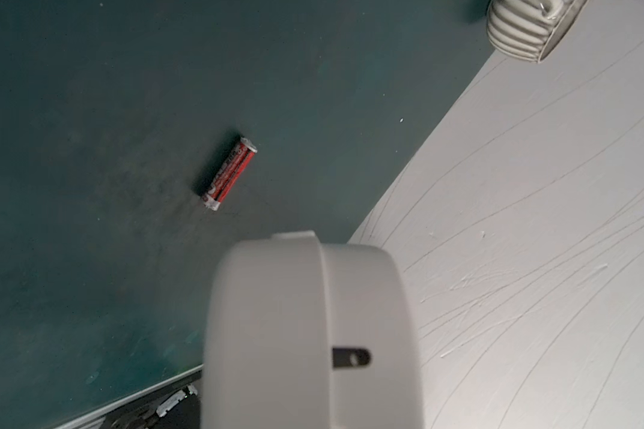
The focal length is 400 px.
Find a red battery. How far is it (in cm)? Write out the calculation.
Location: (243, 150)
Endpoints: (206, 205), (249, 142)
Apparent size = sqrt((249 - 206)^2 + (205 - 142)^2) = 76 px
Actual size ≈ 4.8 cm
Depth = focal length * actual size / apparent size = 400 * 4.8 / 76 = 25.3 cm
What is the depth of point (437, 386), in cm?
64.4
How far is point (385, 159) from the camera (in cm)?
51.9
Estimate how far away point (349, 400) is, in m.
0.074
